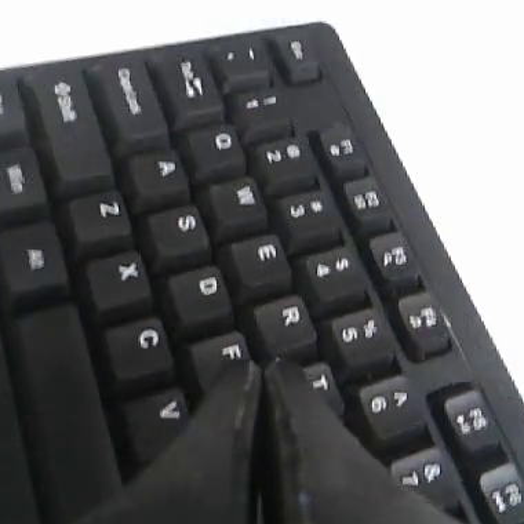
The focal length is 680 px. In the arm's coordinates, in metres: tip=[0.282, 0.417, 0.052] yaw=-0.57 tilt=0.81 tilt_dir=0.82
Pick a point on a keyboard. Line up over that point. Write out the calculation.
Keyboard: at (133, 221)
Going straight down, the gripper lands at: (209, 485)
Offset right in the picture: about -0.025 m
Offset up in the picture: about 0.067 m
Picture right, in the arm's axes = (cos(yaw), sin(yaw)) = (cos(-0.57), sin(-0.57)) = (0.842, -0.540)
Picture up, in the arm's axes = (-sin(yaw), cos(yaw)) = (0.540, 0.842)
Move = offset right * picture right + offset up * picture up = -0.025 * (0.842, -0.540) + 0.067 * (0.540, 0.842) = (0.015, 0.070) m
Goal = tip + move = (0.282, 0.417) + (0.015, 0.070) = (0.297, 0.487) m
Length of the move = sqrt(0.015^2 + 0.070^2) = 0.072 m
Lined up before moving (within 0.02 m)? 0.072 >= 0.02, so no
